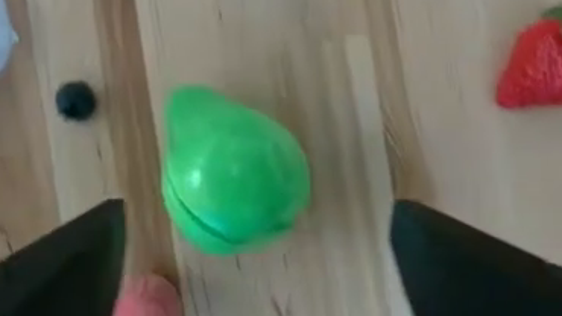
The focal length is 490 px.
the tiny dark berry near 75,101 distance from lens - 19 centimeters
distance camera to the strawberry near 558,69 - 17 centimeters
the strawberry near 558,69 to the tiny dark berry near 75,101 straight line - 17 centimeters
